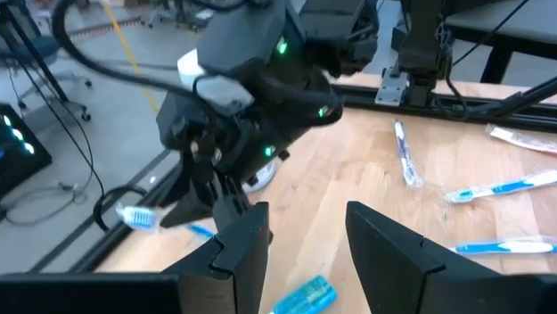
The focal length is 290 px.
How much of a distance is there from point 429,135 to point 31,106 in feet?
11.200

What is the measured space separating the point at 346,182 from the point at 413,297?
0.419 metres

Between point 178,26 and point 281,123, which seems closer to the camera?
point 281,123

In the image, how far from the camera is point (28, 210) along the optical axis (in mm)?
1750

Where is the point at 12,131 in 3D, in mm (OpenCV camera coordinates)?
(-1759, -168, 1901)

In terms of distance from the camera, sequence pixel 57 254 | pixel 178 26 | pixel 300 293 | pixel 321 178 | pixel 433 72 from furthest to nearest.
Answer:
pixel 178 26 → pixel 57 254 → pixel 433 72 → pixel 321 178 → pixel 300 293

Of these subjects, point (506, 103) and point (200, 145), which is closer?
point (200, 145)

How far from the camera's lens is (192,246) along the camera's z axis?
408 millimetres

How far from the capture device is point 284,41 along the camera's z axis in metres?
0.192

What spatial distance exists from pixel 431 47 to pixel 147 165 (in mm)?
1889

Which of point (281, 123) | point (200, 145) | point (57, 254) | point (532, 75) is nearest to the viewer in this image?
point (200, 145)

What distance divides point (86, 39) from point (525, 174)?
5.429 meters

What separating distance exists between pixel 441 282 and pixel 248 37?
0.563 ft

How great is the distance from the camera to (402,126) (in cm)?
56.6

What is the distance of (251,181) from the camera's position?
28.7cm

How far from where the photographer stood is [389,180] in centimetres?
46.3

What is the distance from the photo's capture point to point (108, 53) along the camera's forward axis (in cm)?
370.7

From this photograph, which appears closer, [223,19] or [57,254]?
[223,19]

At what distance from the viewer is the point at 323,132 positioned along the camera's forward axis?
0.586 meters

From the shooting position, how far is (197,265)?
61mm

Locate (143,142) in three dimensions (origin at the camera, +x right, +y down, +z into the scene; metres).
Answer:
(-1.024, -0.111, 2.194)

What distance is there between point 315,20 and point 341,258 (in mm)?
279

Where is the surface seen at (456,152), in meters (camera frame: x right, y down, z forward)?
(0.308, -0.007, 0.496)
